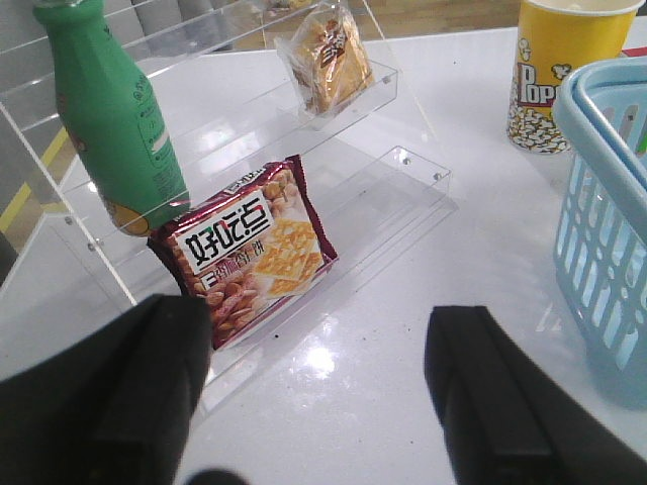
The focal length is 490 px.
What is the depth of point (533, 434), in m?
0.07
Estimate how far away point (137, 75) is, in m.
0.35
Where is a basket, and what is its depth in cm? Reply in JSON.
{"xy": [584, 250], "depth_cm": 40.0}
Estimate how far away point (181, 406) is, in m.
0.09
